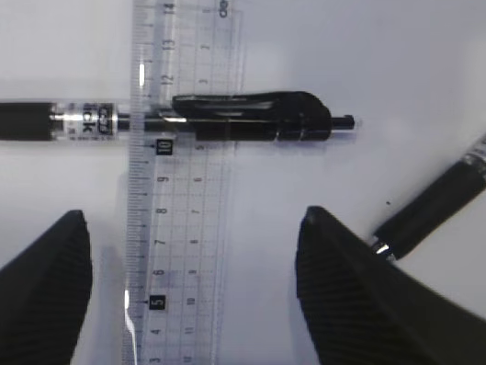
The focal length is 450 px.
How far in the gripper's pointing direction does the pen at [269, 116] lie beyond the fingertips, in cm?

roughly 2.4 cm

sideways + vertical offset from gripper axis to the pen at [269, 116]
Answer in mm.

24 mm to the right and 20 mm up

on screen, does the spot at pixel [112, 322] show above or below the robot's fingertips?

below

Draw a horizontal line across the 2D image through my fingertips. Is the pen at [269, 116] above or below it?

above

